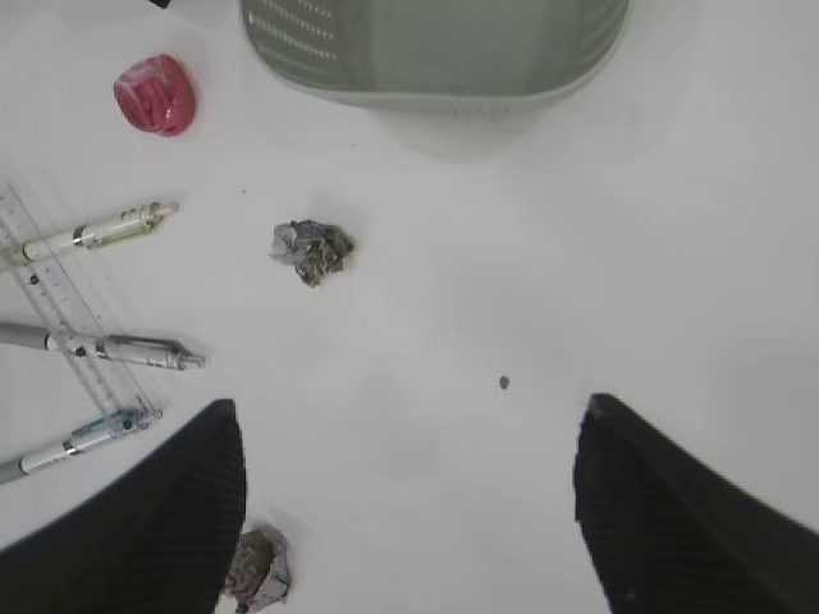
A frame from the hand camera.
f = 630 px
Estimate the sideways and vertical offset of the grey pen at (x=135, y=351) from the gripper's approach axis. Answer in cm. 15.1cm to the left and 11.2cm down
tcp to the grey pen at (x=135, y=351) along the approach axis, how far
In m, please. 0.217m
